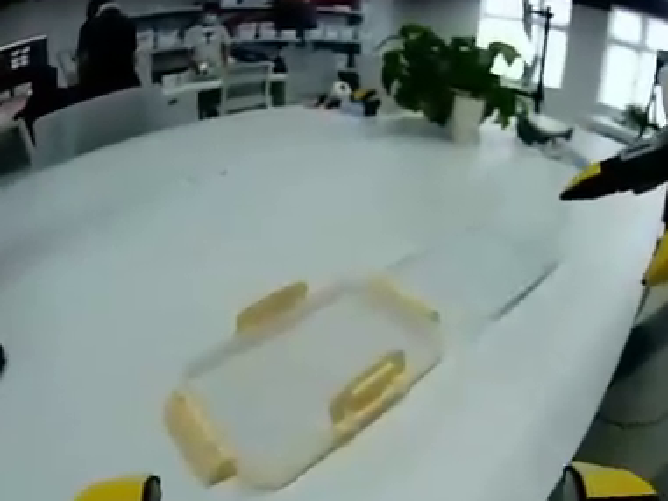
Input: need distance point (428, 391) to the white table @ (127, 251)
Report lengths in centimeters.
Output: About 36.4 cm.
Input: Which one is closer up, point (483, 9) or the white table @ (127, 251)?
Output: The white table @ (127, 251).
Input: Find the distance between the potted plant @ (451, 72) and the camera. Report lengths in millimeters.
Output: About 764 mm.
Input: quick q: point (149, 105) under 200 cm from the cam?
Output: Yes.
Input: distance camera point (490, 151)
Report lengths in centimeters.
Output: About 80.9 cm.
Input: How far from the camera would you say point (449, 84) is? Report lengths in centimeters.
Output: About 78.4 cm.
